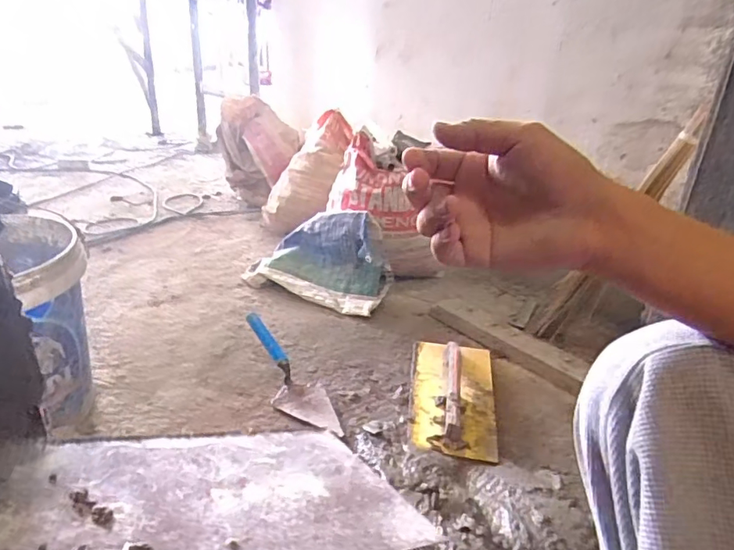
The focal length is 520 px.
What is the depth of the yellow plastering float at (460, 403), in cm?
96.8
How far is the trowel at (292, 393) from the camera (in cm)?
99.8
